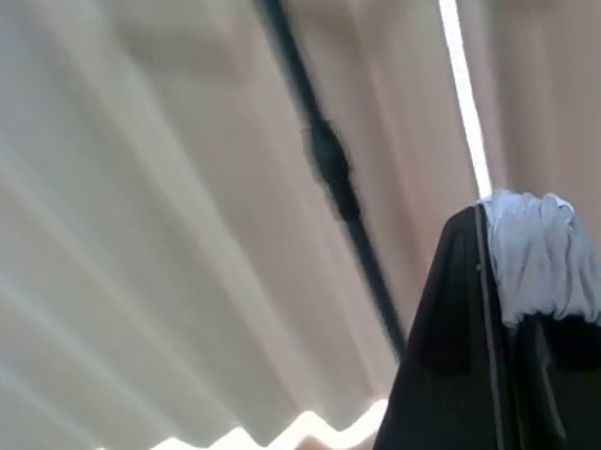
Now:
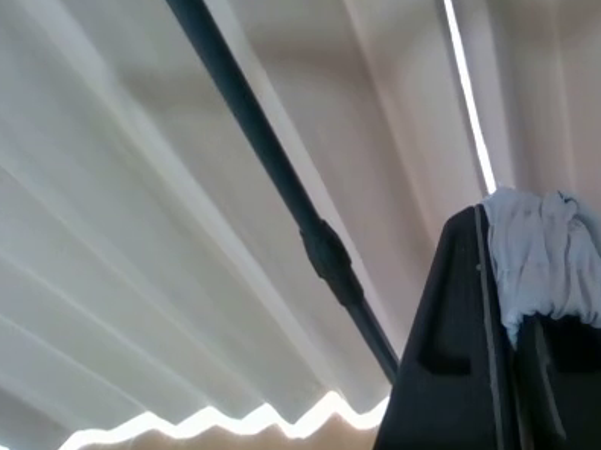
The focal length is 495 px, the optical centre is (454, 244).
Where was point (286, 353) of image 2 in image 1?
[261, 365]
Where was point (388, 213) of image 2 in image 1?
[374, 190]
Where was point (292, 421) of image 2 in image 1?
[265, 444]
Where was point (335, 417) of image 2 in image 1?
[309, 439]
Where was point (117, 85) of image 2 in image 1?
[111, 37]
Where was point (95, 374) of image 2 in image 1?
[44, 400]
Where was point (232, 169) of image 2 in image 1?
[219, 136]
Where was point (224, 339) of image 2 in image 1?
[195, 345]
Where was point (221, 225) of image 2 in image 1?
[203, 202]
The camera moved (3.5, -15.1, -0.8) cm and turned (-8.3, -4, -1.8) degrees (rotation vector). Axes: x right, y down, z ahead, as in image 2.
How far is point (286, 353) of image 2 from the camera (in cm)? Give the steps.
Match in image 1: (261, 365)
Lens distortion: small
With the camera's turn undone = (261, 365) rotated by (8.3, 4, 1.8) degrees = (301, 284)
Disparity in y = 284 - 353 = -69 px
Pixels from centre = 284 - 244 = 40 px
Depth = (focal length * move down - pixels from centre * move ahead) / disparity = (495 * (-15.1) - 40 * (-0.8)) / (-69) = (-7474.5 - (-32)) / (-69) = -7442.5 / (-69) = 107.9 cm
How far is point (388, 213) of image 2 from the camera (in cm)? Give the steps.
Match in image 1: (374, 190)
Lens distortion: small
With the camera's turn undone = (374, 190) rotated by (8.3, 4, 1.8) degrees = (410, 115)
Disparity in y = 115 - 213 = -98 px
Pixels from centre = 115 - 244 = -129 px
Depth = (focal length * move down - pixels from centre * move ahead) / disparity = (495 * (-15.1) - (-129) * (-0.8)) / (-98) = (-7474.5 - 103.2) / (-98) = -7577.7 / (-98) = 77.3 cm
